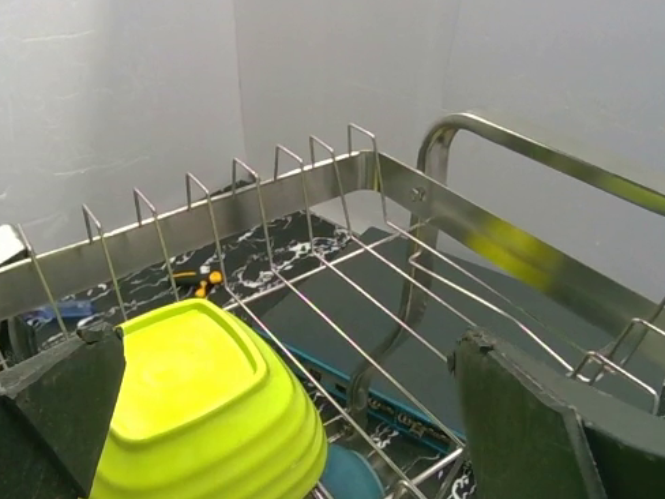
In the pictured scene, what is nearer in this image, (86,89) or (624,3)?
(624,3)

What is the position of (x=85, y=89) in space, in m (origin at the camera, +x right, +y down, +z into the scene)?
(-0.354, -0.229, 0.840)

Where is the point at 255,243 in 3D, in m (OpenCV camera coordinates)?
(-0.126, -0.009, 0.959)

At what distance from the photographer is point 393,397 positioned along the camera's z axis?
64.4 cm

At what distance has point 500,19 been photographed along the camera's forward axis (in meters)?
0.722

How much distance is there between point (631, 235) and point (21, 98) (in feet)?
2.612

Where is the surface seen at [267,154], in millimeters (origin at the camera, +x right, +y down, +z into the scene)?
(-121, -175, 1103)

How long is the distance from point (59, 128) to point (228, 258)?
306mm

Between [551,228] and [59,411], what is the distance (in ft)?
2.487

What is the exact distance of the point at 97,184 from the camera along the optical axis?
0.915m

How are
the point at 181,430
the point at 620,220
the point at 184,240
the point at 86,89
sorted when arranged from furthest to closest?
the point at 86,89
the point at 620,220
the point at 184,240
the point at 181,430

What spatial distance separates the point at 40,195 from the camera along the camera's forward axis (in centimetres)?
84.8

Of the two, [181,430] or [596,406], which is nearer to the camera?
[596,406]

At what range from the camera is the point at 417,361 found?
689 millimetres

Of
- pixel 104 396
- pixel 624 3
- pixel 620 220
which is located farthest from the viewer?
pixel 620 220

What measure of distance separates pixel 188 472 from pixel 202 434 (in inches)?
0.50

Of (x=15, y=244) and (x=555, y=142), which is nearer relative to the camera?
(x=555, y=142)

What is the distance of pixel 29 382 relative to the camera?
10.0cm

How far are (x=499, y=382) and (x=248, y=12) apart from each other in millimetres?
978

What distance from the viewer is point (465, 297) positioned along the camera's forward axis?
78.4cm

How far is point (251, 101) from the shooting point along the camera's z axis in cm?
107.0

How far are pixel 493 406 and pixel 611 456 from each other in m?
0.045

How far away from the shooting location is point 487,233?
0.338 m
